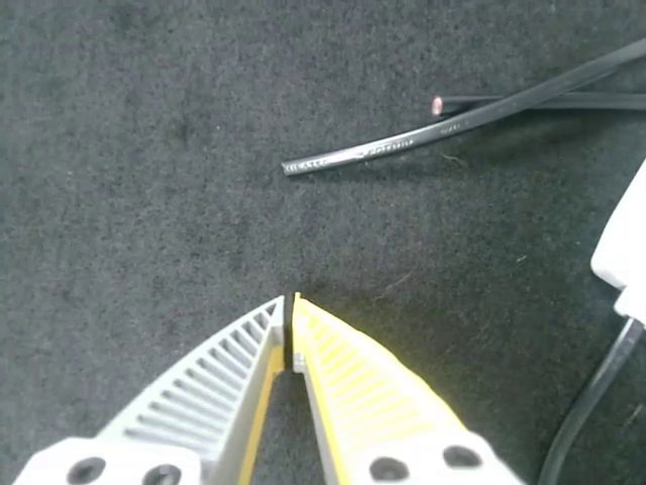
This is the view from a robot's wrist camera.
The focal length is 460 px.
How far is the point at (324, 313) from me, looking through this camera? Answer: Approx. 116 mm.
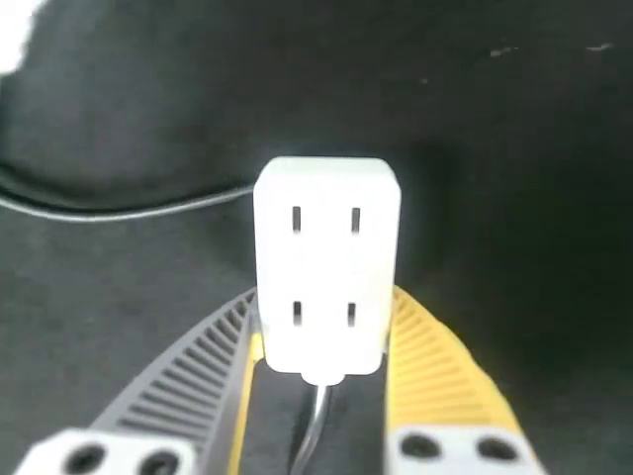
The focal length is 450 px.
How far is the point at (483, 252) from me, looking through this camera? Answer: Approx. 123 mm.
